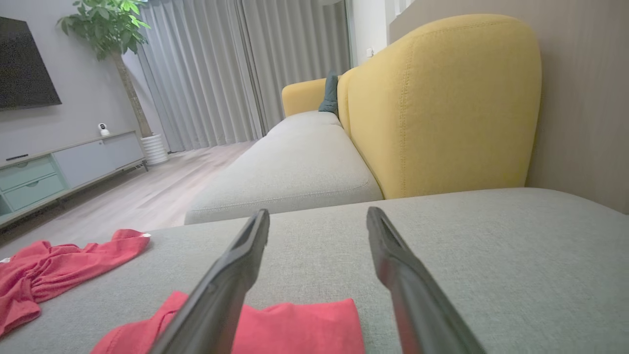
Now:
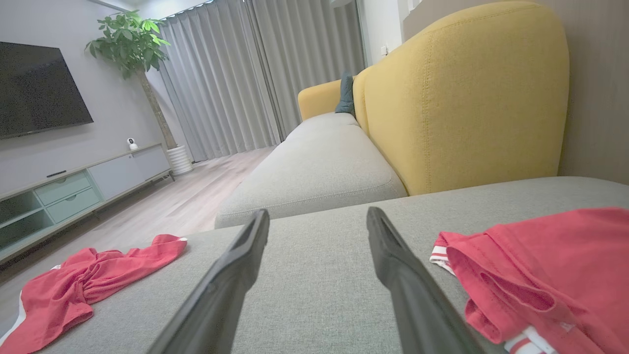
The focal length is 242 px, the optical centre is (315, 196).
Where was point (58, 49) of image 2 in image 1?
[25, 22]
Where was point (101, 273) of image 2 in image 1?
[52, 269]
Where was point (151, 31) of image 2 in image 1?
[130, 12]
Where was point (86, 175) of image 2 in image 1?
[51, 161]
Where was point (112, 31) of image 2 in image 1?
[87, 9]
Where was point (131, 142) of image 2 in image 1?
[103, 128]
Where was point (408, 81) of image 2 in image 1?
[388, 85]
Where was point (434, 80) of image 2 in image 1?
[413, 86]
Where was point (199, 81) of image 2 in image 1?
[179, 68]
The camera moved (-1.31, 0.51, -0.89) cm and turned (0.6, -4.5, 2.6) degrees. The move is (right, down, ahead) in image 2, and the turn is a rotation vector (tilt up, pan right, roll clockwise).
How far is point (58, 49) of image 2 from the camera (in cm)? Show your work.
In image 1: (25, 22)
Lens distortion: too large to triangulate
Depth ≈ 211.9 cm
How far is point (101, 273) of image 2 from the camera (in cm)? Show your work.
In image 1: (52, 269)
Lens distortion: too large to triangulate
Depth ≈ 37.8 cm
